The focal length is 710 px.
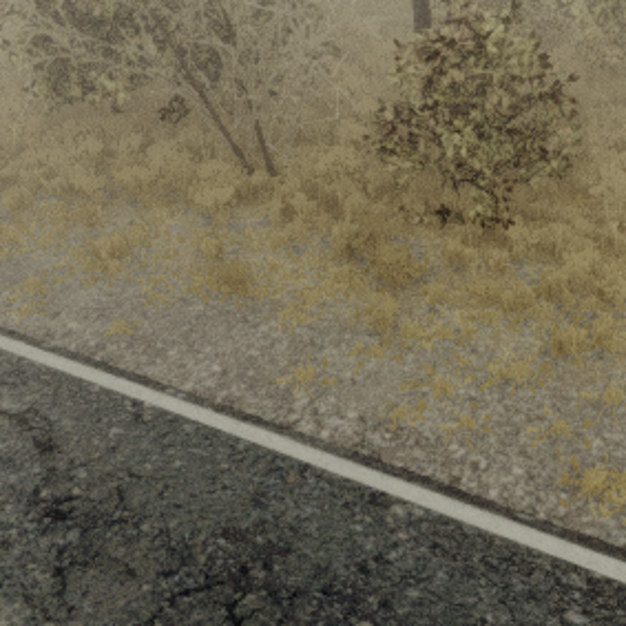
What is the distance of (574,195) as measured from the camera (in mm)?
9487

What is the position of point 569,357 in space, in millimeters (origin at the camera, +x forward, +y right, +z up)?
(7082, 2697, -463)

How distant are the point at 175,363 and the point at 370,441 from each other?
2.61 meters

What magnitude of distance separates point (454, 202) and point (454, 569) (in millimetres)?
5183

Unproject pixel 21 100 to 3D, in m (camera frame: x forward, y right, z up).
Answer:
(14.93, -5.56, 4.19)

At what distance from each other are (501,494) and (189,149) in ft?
27.1

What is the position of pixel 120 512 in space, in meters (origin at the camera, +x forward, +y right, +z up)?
(6.70, -1.62, -1.74)

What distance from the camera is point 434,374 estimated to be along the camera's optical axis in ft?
24.0

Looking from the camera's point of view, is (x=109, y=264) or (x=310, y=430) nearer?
(x=310, y=430)

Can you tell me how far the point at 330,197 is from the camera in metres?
10.2

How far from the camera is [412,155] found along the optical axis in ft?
29.2

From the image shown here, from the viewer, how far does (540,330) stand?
7.46 meters

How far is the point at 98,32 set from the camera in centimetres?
1261

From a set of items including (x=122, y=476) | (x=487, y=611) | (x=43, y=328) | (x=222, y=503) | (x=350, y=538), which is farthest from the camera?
(x=43, y=328)

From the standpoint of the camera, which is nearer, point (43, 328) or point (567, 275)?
point (567, 275)

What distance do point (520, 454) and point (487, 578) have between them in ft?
4.40

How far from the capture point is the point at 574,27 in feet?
43.7

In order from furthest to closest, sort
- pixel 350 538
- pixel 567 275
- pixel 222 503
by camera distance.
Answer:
pixel 567 275
pixel 222 503
pixel 350 538

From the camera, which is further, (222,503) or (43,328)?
(43,328)

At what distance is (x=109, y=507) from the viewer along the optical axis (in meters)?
6.76

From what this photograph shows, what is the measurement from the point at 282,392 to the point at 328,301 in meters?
1.44

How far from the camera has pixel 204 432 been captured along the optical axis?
7247 mm

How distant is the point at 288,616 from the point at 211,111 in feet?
23.8
